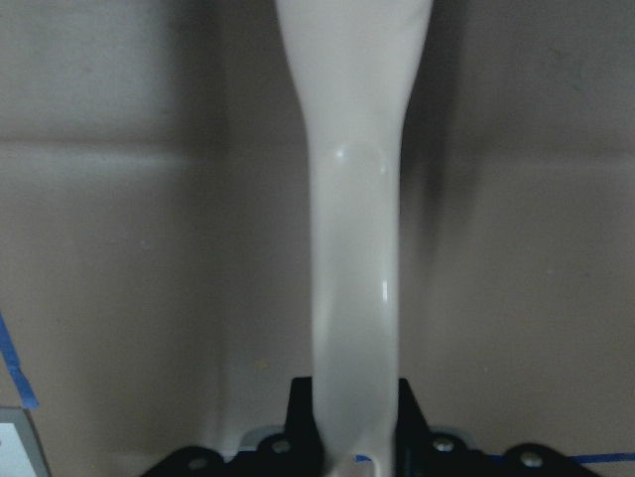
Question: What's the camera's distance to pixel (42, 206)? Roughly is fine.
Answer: 25cm

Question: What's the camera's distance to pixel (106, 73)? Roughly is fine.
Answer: 22cm

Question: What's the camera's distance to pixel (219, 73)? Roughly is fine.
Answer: 22cm

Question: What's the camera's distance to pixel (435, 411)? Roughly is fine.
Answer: 33cm

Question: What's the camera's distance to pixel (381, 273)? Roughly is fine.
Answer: 13cm

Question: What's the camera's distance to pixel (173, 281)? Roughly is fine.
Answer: 27cm

